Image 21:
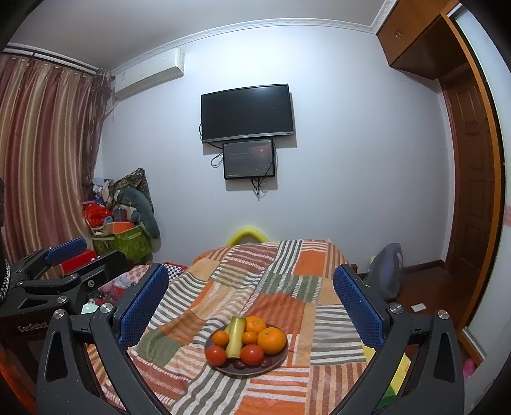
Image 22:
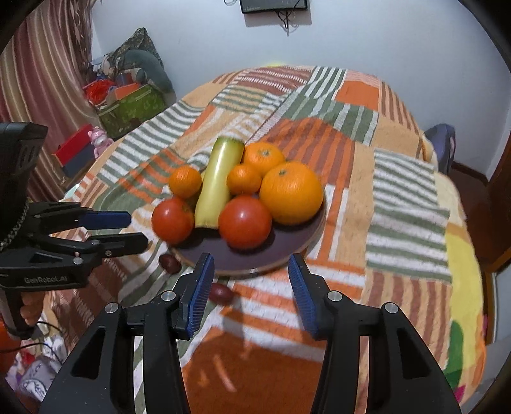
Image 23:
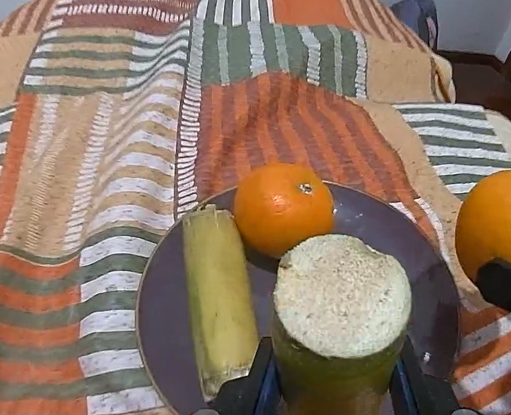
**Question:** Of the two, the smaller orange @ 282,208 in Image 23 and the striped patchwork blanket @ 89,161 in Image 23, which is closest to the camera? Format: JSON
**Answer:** {"estimate": "smaller orange"}

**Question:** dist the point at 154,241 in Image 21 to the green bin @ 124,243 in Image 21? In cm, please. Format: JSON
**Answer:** {"estimate_cm": 40}

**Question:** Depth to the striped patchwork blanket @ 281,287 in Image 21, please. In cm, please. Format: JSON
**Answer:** {"estimate_cm": 64}

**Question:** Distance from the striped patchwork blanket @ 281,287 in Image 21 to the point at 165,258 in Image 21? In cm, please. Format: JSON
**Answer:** {"estimate_cm": 153}

